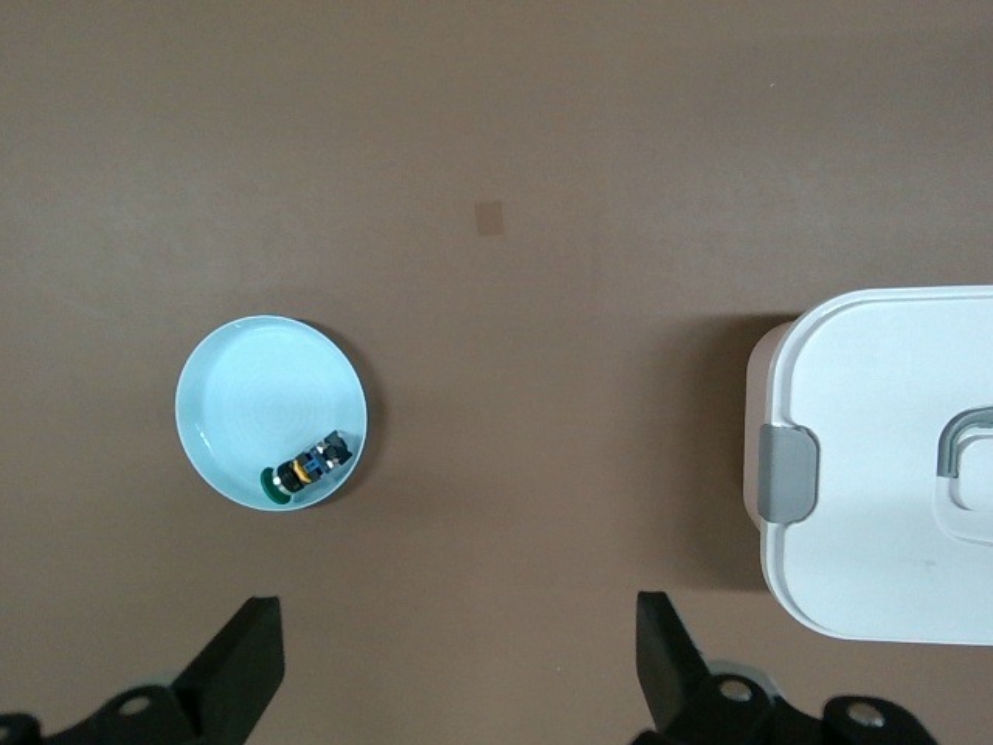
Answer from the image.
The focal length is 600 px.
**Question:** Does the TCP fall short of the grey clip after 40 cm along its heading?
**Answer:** no

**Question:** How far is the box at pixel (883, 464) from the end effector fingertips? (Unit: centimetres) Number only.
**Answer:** 33.8

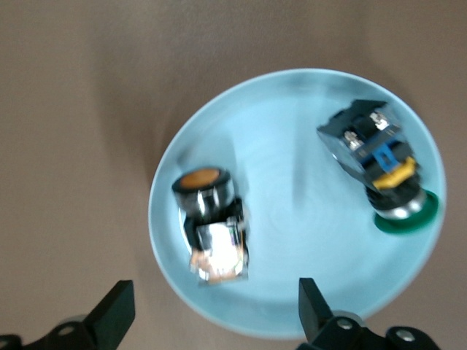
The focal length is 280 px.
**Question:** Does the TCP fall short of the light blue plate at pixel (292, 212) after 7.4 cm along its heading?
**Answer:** no

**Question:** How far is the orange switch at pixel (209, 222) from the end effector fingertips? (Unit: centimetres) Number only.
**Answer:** 3.7

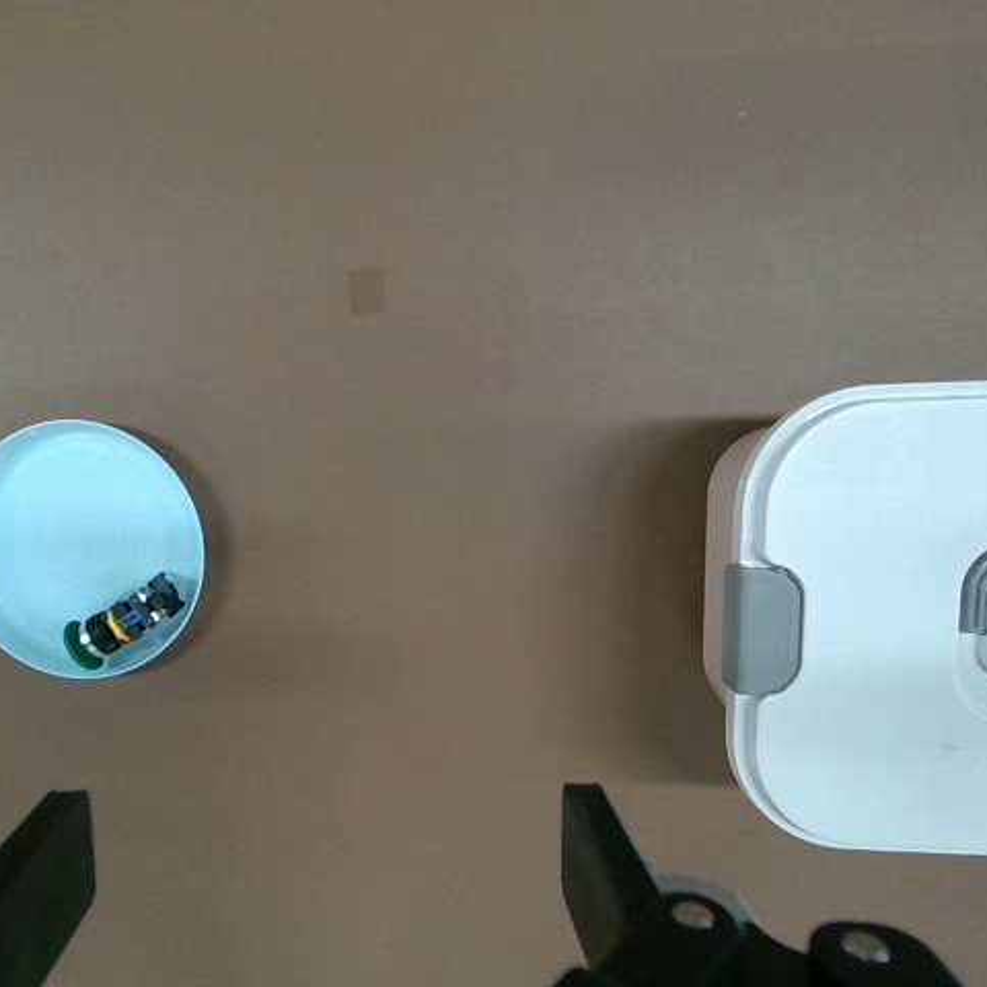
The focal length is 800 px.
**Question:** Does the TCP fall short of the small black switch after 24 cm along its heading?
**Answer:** yes

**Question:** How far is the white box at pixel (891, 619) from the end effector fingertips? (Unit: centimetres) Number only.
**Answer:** 33.9

